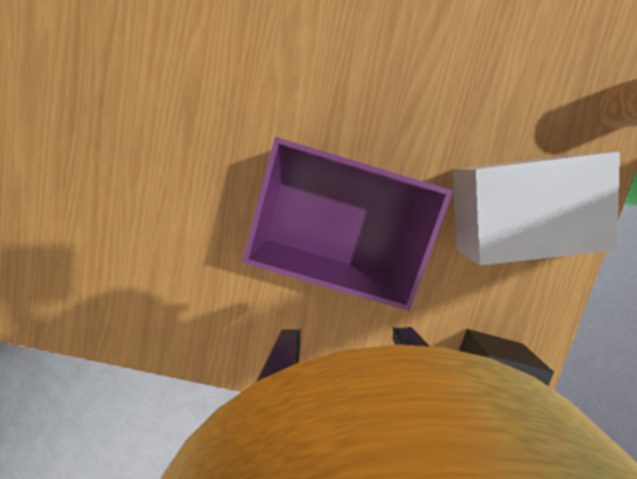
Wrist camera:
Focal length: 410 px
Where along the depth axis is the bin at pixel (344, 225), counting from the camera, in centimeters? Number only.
28.7
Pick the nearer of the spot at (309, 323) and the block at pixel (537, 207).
block at pixel (537, 207)
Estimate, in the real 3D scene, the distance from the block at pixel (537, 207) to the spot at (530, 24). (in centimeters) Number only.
12.2
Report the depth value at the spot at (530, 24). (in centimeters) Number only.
26.4
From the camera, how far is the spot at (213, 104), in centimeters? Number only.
27.8
